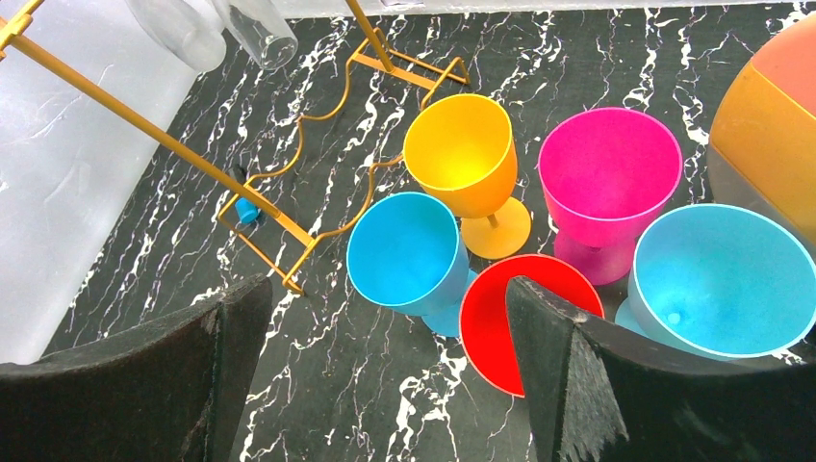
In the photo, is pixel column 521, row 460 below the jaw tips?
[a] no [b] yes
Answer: [b] yes
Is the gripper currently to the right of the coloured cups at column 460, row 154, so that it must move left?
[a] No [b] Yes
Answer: [a] No
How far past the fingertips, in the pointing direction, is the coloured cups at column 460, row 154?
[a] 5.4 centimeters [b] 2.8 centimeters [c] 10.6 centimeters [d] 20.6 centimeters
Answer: [d] 20.6 centimeters
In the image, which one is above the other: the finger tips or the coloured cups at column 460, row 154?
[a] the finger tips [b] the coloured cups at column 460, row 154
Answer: [b] the coloured cups at column 460, row 154
